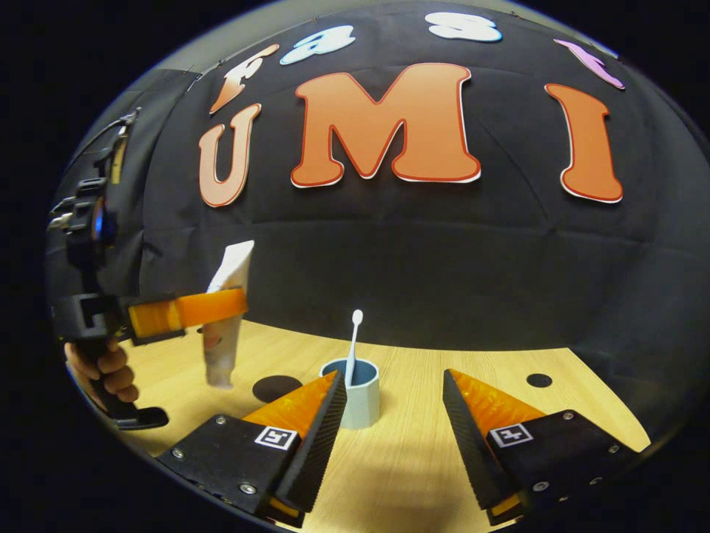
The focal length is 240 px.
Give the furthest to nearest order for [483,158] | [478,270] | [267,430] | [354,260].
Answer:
1. [354,260]
2. [478,270]
3. [483,158]
4. [267,430]

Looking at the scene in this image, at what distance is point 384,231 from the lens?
1.384 feet

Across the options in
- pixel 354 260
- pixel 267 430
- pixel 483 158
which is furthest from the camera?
pixel 354 260

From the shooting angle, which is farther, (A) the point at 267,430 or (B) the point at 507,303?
(B) the point at 507,303

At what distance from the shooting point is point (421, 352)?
18.37 inches

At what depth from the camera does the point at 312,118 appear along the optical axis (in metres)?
0.40

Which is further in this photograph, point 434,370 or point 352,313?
point 352,313

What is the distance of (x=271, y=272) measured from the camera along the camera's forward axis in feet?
1.84

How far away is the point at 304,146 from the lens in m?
0.42

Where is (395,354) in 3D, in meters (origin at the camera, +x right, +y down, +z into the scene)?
(0.082, 0.214, 0.472)

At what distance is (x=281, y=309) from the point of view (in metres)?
0.59

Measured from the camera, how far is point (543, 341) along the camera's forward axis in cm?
36.8

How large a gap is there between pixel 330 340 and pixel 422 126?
551mm

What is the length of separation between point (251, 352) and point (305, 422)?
475 mm

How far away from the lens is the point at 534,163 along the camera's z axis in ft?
0.91

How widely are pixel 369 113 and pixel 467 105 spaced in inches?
6.99

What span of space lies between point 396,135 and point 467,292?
351mm

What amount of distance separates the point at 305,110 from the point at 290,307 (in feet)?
1.72

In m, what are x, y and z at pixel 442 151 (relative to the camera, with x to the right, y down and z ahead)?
(0.137, -0.219, 0.331)

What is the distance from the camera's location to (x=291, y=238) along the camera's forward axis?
19.91 inches

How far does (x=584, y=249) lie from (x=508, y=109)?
0.32 m

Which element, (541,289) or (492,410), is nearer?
(492,410)

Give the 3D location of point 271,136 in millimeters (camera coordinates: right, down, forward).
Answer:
(-205, -334, 445)
